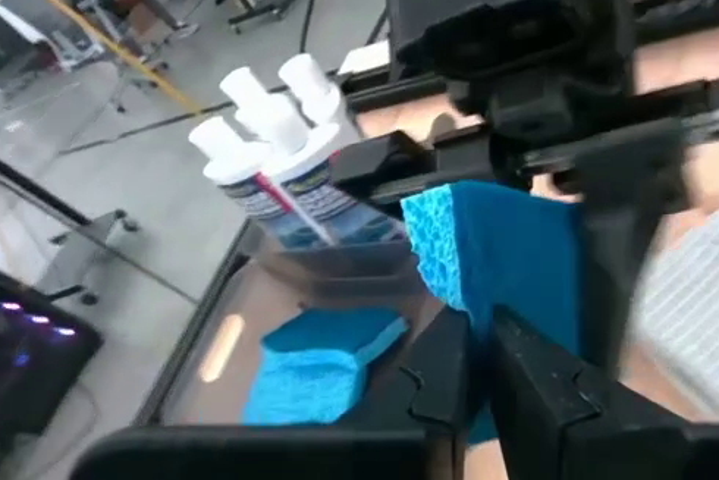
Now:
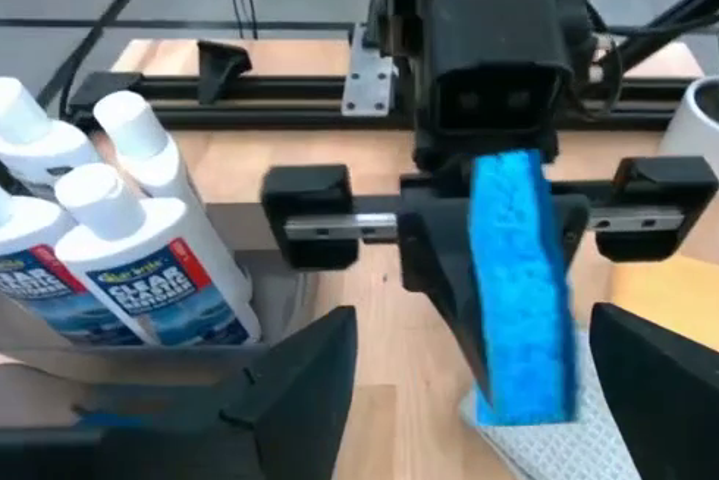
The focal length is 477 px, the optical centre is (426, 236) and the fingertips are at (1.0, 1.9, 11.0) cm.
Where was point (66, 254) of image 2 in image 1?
[268, 170]
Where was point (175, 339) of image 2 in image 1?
[353, 246]
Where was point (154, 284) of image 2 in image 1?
[325, 193]
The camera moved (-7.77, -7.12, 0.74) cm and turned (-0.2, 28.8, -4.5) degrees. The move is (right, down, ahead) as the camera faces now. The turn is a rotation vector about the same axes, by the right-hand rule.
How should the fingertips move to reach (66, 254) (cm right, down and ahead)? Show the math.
In image 1: (268, 170)
Lens distortion: small
Corrected for the turn = (268, 170) rotated by (0.2, -28.8, 4.5) degrees = (-78, 113)
Parallax in x = -78 − 66 = -144 px
Pixels from centre = -78 − 426 = -504 px
Depth = (focal length × move right − pixels from centre × move ahead) / parallax = (477 × (-7.77) − (-504) × 0.74) / (-144) = (-3706.29 − (-372.96)) / (-144) = -3333.33 / (-144) = 23.1 cm
Right of the camera ≈ -17.6 cm
Down from the camera ≈ 0.9 cm
From the fingertips = (right, down, depth) − fingertips = (-17.6, 0.9, 23.1) − (1.0, 1.9, 11.0) = (-18.6, -1.0, 12.1) cm
If I closed now, would that point be between the fingertips? no
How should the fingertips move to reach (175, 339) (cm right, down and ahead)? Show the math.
In image 1: (353, 246)
Lens distortion: small
Corrected for the turn = (353, 246) rotated by (0.2, -28.8, 4.5) degrees = (60, 228)
Parallax in x = 60 − 175 = -115 px
Pixels from centre = 60 − 426 = -366 px
Depth = (focal length × move right − pixels from centre × move ahead) / parallax = (477 × (-7.77) − (-366) × 0.74) / (-115) = (-3706.29 − (-270.84)) / (-115) = -3435.45 / (-115) = 29.9 cm
Right of the camera ≈ -15.9 cm
Down from the camera ≈ 6.5 cm
From the fingertips = (right, down, depth) − fingertips = (-15.9, 6.5, 29.9) − (1.0, 1.9, 11.0) = (-16.9, 4.6, 18.9) cm
If I closed now, would that point be between the fingertips? no
